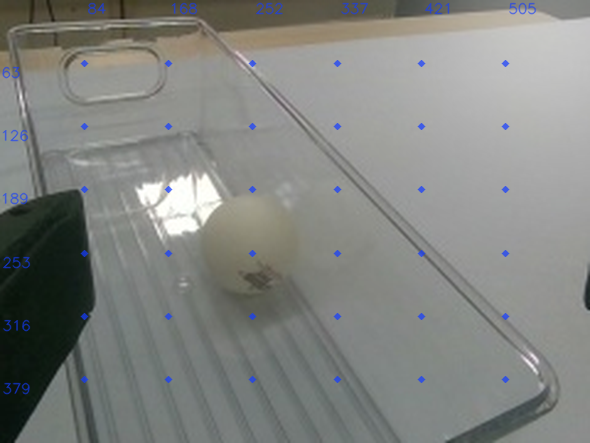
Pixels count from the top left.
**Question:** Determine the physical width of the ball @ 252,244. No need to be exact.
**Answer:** 4 cm.

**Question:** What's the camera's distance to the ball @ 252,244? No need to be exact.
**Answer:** 21 cm.

